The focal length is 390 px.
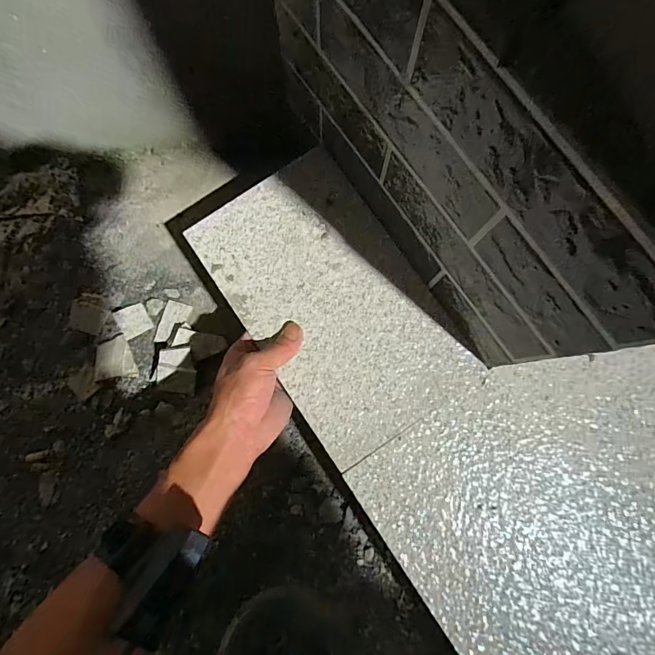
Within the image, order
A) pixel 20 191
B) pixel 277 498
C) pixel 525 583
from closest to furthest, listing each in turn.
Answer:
pixel 525 583, pixel 277 498, pixel 20 191

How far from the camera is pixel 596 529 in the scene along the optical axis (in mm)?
361

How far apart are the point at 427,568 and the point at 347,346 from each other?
0.22 m

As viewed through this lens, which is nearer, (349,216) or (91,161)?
(349,216)

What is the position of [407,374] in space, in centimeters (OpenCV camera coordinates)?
(8.1, 4.7, 39.0)

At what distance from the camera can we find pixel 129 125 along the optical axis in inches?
19.74

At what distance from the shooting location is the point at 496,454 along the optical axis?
37.7cm

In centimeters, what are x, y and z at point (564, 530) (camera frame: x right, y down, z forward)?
(22.0, 18.9, 36.0)

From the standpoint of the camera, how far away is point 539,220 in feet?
0.68

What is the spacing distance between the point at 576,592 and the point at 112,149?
0.73 meters

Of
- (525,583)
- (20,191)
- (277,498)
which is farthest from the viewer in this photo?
(20,191)

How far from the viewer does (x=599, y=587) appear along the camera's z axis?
353 mm

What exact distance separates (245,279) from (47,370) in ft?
0.95

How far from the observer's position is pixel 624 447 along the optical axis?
377 mm

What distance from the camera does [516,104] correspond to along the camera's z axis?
17.9cm

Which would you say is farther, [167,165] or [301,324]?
[167,165]

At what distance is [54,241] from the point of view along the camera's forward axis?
50.2cm

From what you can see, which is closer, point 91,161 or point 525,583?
point 525,583

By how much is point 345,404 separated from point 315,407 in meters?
0.03

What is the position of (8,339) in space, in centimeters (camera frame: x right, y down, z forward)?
(-39.7, 1.5, 48.1)

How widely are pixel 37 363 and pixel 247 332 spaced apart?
0.29 metres

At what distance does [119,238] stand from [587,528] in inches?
24.28

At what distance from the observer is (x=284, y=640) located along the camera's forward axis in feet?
1.28
